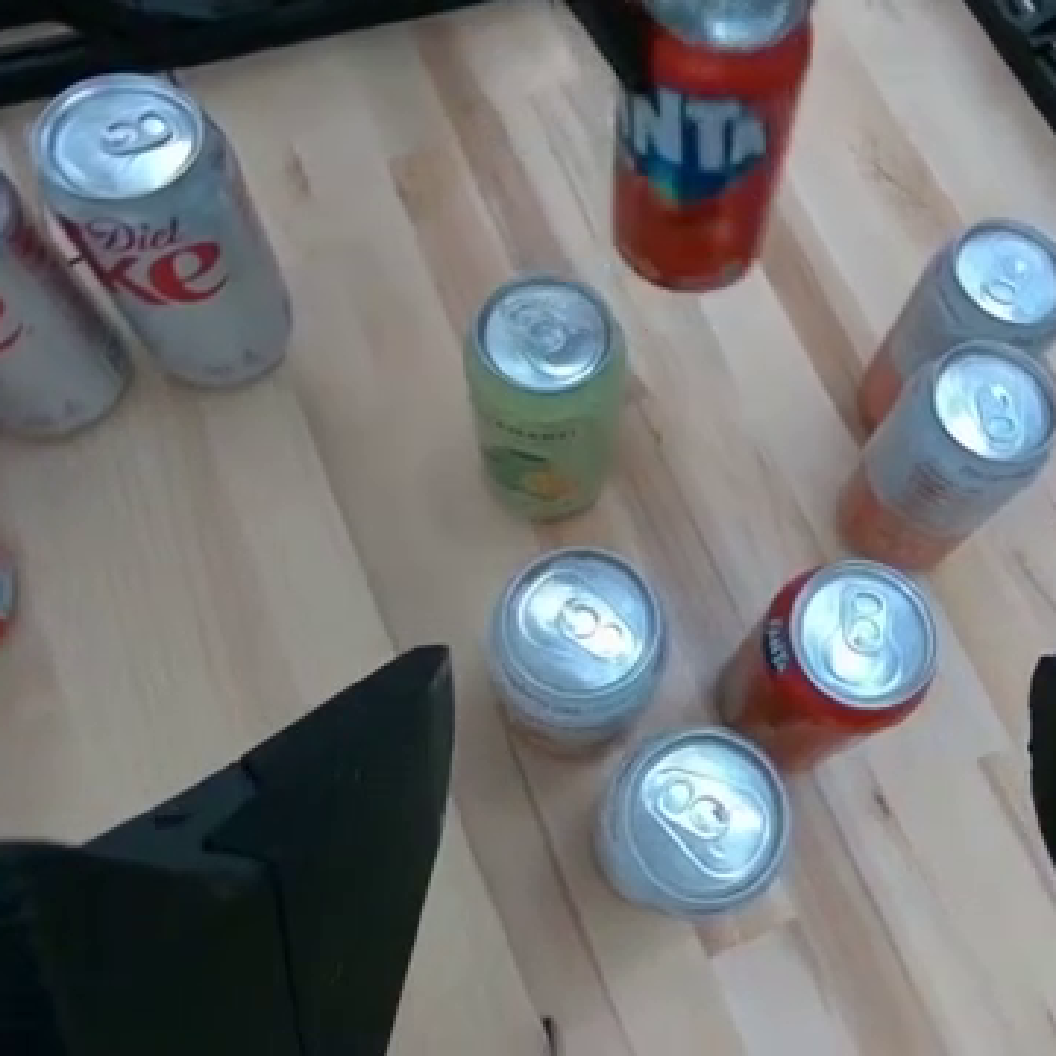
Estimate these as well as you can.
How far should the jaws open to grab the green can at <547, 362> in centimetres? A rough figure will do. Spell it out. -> six centimetres
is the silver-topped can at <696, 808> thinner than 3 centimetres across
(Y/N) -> N
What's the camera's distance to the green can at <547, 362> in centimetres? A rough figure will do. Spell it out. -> thirty-seven centimetres
